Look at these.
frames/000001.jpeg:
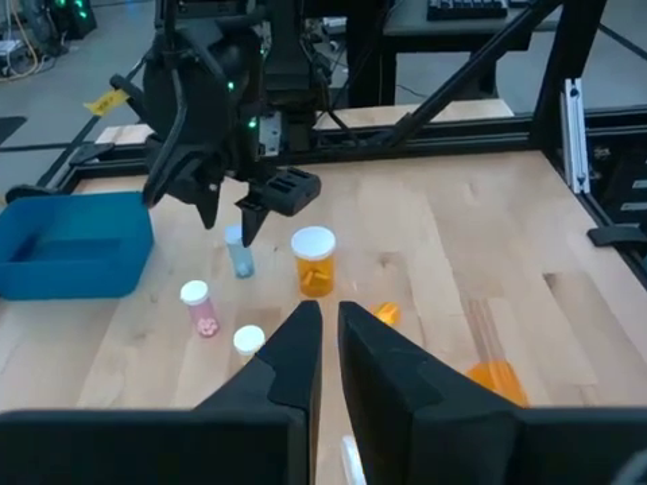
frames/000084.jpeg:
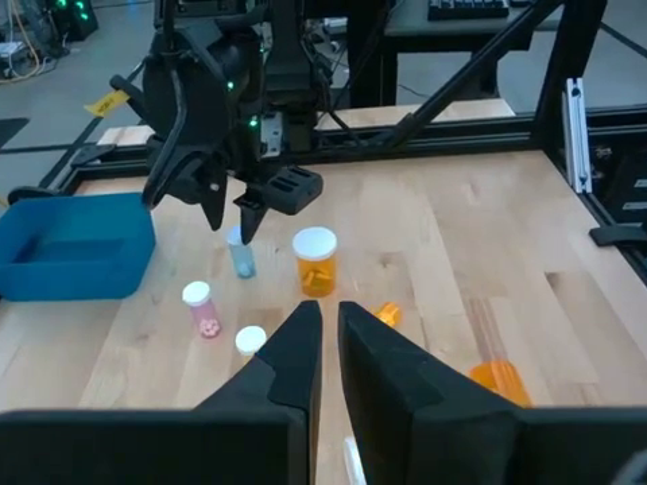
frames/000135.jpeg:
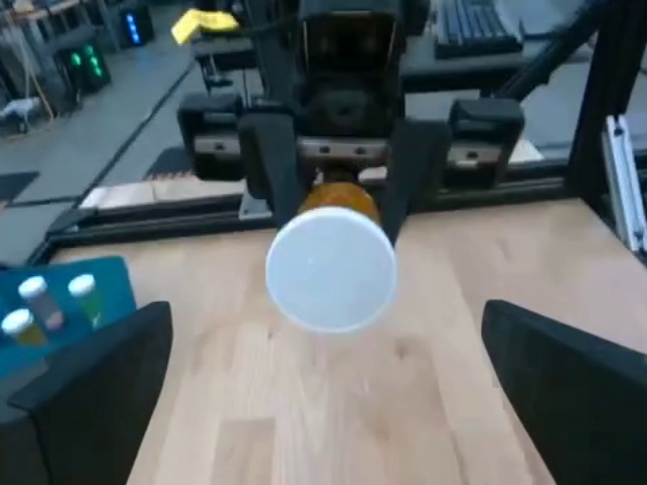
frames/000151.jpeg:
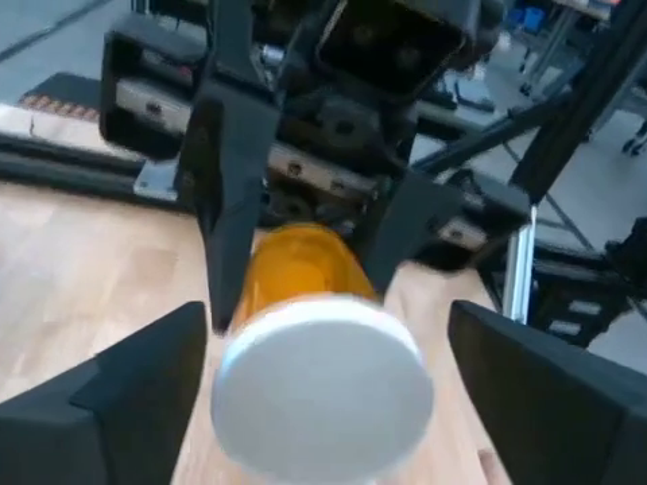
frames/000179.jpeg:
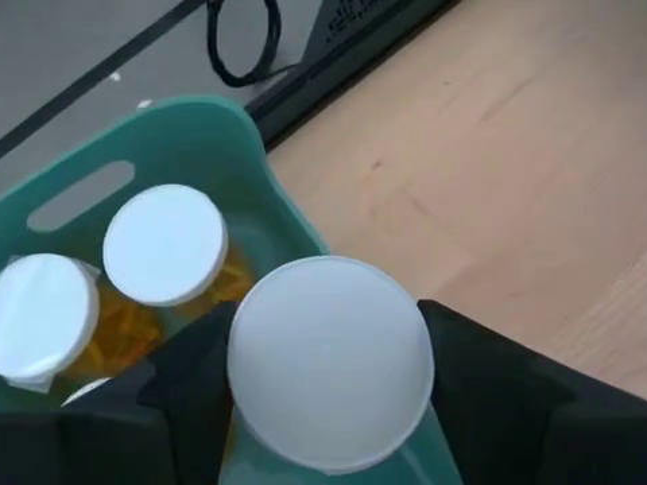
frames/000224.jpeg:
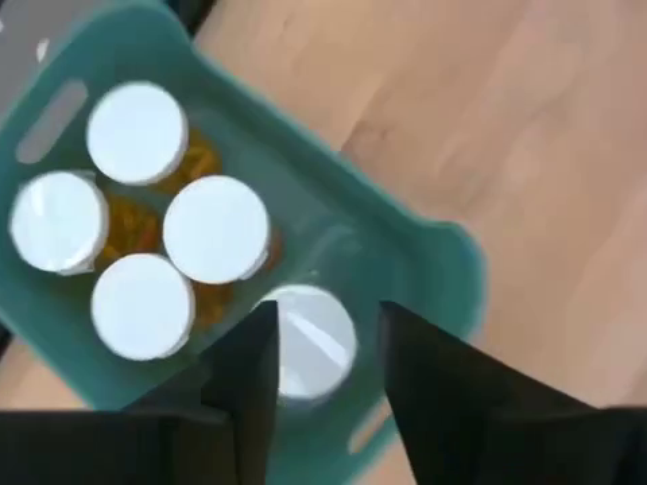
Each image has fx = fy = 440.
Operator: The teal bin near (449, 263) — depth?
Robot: About 0.18 m
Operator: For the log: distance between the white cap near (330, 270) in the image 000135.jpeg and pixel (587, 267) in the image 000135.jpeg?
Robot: About 0.42 m
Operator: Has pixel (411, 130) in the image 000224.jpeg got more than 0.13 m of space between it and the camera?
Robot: Yes
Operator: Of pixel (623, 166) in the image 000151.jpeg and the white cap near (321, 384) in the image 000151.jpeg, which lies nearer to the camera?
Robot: The white cap near (321, 384) in the image 000151.jpeg
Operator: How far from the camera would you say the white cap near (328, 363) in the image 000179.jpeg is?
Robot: About 0.09 m
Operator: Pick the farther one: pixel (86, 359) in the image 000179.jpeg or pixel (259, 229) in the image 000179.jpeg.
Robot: Pixel (259, 229) in the image 000179.jpeg
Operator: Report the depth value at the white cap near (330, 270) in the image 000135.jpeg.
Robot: About 0.15 m
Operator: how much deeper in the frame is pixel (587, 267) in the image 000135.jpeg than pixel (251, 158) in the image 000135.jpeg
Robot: About 0.24 m
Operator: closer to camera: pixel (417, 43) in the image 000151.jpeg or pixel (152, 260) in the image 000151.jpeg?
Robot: Pixel (417, 43) in the image 000151.jpeg
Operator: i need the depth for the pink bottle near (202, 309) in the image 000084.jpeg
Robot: About 0.41 m
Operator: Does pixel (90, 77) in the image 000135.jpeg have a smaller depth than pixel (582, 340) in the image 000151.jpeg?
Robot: No
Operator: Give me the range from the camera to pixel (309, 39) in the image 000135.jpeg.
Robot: About 0.21 m
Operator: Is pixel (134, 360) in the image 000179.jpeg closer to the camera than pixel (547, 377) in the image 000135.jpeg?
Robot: No
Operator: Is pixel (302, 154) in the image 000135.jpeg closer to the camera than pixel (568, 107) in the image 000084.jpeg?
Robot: Yes
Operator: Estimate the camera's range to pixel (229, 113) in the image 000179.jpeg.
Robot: About 0.15 m
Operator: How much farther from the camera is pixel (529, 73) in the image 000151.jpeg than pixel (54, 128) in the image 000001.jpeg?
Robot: 1.79 m
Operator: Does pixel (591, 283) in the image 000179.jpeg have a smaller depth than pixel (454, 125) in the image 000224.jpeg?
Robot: Yes
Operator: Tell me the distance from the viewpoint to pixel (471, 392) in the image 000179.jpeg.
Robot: About 0.08 m
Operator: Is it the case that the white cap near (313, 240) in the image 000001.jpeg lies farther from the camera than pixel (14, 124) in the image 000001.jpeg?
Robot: No
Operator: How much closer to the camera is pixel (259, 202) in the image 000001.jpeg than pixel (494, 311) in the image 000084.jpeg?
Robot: 0.06 m
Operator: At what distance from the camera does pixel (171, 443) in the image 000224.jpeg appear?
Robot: About 0.04 m
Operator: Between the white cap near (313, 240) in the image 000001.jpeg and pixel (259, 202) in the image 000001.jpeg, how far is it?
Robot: About 0.08 m
